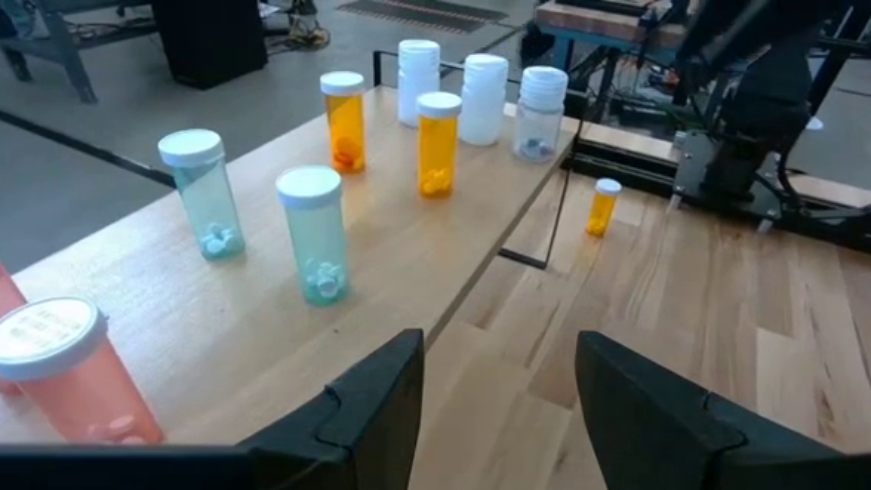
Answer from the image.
Would the lens need a shorter focus distance for the pink bottle at <62, 369> than for the green bottles at <212, 202>? Format: JSON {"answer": "yes"}
Is `depth(the pink bottle at <62, 369>) - depth(the green bottles at <212, 202>)` positive or negative? Format: JSON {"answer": "negative"}
If a rail moved the gripper sideways until it reached the green bottles at <212, 202>, would it carry the gripper right or left in the camera image? Format: JSON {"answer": "left"}
